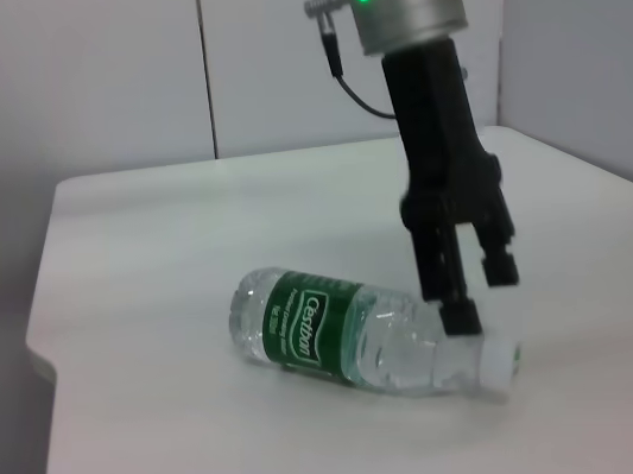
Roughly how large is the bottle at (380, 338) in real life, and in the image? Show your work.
Actual size ≈ 17.7 cm
Edge pixels: (232, 306), (516, 369)
Apparent size = √((516 - 232)² + (369 - 306)²) = 291 px
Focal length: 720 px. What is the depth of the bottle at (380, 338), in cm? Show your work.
Depth = focal length · actual size / apparent size = 720 · 17.7 / 291 = 43.8 cm
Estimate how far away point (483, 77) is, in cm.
100.1
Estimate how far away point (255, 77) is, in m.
0.920
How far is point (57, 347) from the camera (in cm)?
50.8
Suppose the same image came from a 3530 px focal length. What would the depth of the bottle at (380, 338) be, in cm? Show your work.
Depth = focal length · actual size / apparent size = 3530 · 17.7 / 291 = 214.7 cm
